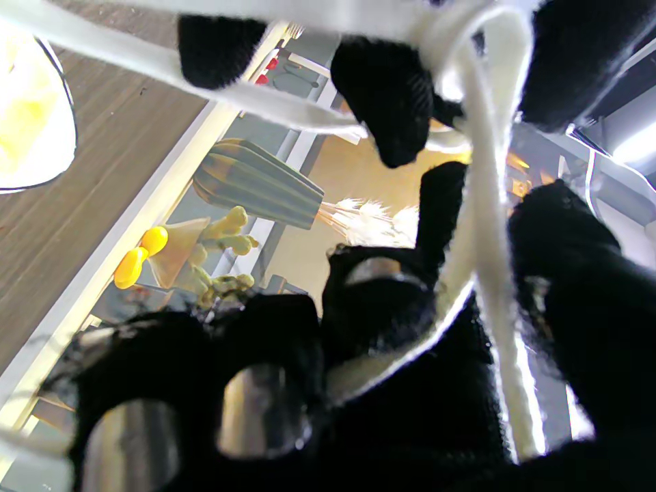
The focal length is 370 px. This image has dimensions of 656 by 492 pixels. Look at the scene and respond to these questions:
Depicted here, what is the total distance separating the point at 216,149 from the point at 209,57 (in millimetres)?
515

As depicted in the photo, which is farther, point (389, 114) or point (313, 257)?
point (313, 257)

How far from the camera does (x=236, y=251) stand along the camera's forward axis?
51.2 cm

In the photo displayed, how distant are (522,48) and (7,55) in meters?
0.177

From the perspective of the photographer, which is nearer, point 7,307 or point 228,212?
point 7,307

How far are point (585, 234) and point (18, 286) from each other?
15.42 inches

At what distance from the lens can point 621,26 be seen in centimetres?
7.1

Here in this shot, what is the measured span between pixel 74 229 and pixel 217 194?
0.683ft

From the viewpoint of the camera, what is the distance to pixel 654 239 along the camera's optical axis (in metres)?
0.913

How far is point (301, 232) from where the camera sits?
0.575 m

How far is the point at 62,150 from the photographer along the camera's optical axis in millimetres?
195

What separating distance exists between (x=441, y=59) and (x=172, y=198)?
1.589 feet

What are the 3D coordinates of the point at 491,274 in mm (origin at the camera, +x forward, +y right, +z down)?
(74, 32, 6)

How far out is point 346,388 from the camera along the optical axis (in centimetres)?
7.3

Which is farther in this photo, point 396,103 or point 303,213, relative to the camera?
point 303,213

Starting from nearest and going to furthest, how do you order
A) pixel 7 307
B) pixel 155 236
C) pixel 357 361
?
1. pixel 357 361
2. pixel 7 307
3. pixel 155 236

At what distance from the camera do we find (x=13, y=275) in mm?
291

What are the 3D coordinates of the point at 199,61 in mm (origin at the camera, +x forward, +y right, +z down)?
(80, -28, -40)

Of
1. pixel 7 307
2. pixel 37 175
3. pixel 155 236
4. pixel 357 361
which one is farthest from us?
pixel 155 236

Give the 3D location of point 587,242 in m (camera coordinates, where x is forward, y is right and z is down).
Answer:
(0.065, 0.045, -0.001)

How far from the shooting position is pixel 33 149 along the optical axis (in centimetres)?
17.3

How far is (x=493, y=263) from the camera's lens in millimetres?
74

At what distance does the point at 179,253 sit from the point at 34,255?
177 millimetres
